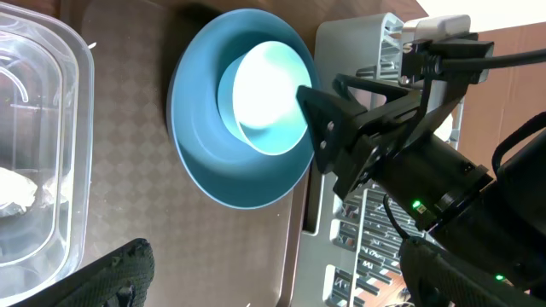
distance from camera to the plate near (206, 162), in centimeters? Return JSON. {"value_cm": 30.2}
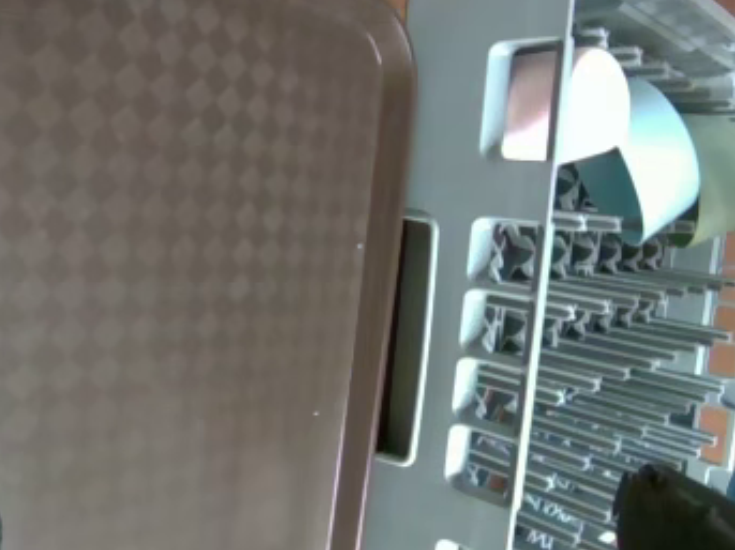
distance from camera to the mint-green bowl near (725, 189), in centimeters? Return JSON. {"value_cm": 57.5}
